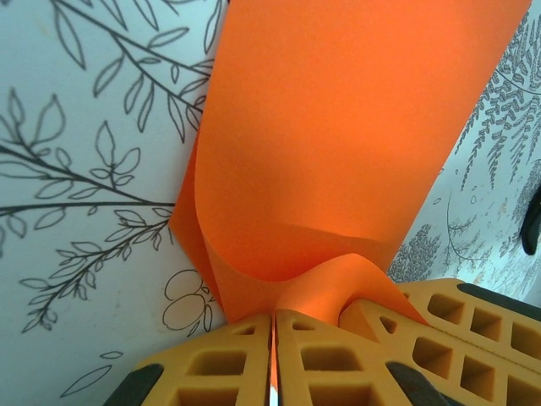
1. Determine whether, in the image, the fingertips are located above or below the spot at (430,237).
below
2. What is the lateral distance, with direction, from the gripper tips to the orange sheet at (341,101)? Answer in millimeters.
right 16 millimetres
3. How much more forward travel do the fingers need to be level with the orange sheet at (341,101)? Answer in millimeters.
approx. 13 millimetres
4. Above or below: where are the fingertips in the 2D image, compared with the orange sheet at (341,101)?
below
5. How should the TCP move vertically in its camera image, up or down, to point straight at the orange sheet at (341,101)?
up
